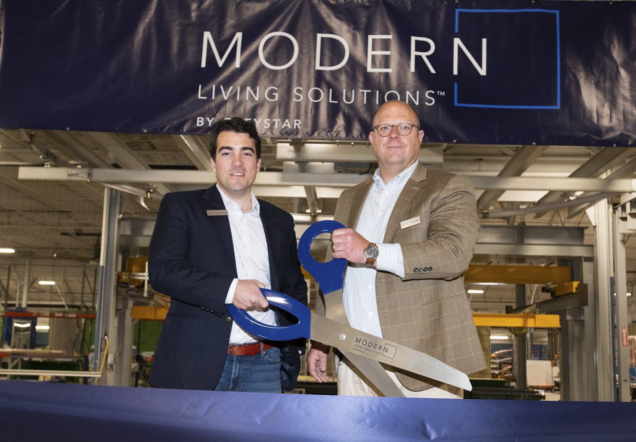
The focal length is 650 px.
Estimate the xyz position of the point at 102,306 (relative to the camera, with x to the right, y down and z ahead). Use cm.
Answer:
(-190, 75, 572)

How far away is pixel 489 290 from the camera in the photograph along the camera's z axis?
25.8 meters

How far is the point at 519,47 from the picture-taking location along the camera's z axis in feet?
10.7

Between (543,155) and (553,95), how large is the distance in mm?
4287

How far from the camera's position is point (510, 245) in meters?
6.77

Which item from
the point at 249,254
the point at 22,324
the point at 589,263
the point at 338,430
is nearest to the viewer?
the point at 338,430

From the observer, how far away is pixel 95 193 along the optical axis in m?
13.2

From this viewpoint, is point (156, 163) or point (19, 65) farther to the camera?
point (156, 163)

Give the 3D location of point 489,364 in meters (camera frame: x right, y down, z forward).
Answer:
(2.99, 2.50, 11.28)

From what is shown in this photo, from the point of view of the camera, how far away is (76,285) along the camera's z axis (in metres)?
27.0

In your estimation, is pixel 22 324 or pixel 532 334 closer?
pixel 22 324

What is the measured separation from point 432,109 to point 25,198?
41.7 ft

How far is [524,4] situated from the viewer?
3287 millimetres

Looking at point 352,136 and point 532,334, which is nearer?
point 352,136

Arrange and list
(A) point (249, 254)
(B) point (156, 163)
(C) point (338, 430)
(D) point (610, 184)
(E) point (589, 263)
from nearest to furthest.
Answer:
(C) point (338, 430) → (A) point (249, 254) → (D) point (610, 184) → (E) point (589, 263) → (B) point (156, 163)

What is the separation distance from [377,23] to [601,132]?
49.3 inches

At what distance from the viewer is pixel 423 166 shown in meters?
2.20

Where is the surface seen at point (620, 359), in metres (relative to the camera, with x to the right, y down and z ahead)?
(2.68, 1.22, 5.74)

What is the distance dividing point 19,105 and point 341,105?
1621mm

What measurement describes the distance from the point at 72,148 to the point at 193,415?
528cm

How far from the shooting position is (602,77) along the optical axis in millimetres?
3262

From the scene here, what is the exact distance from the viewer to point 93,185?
12211mm

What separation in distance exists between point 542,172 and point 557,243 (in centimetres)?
76
